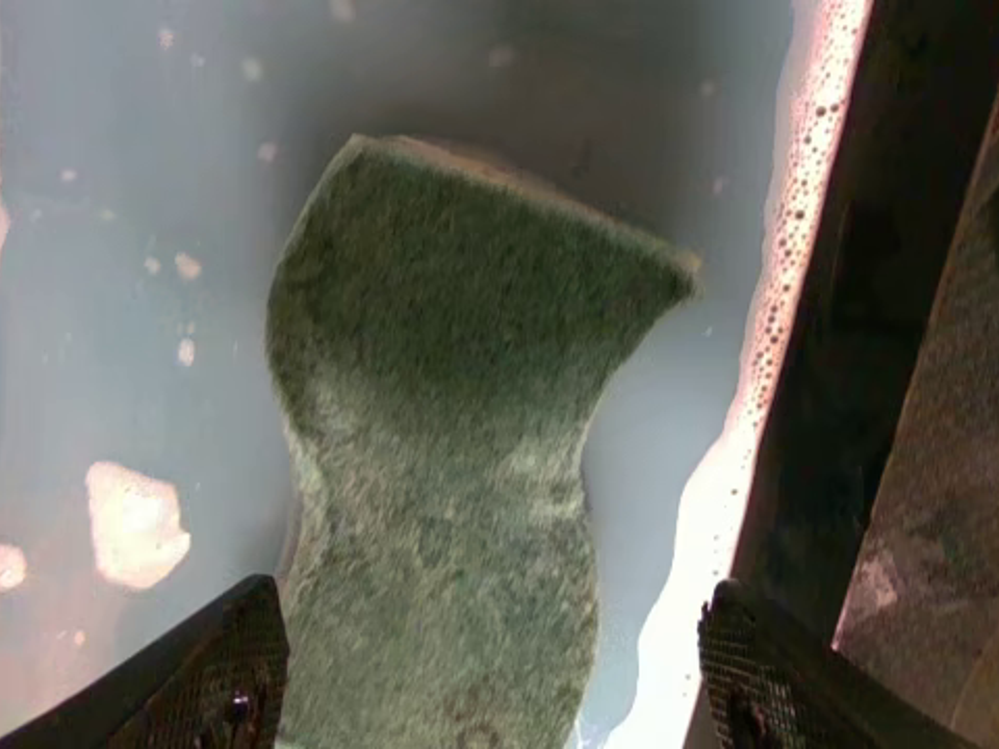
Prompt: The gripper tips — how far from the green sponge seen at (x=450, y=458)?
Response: I'd put it at 1.6 in.

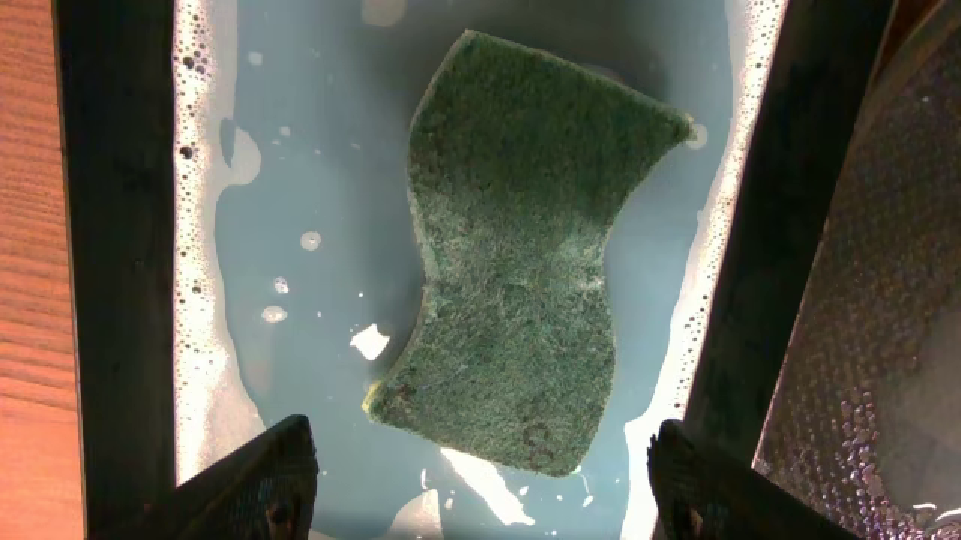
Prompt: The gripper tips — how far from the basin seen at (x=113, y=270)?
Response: I'd put it at 4.2 in.

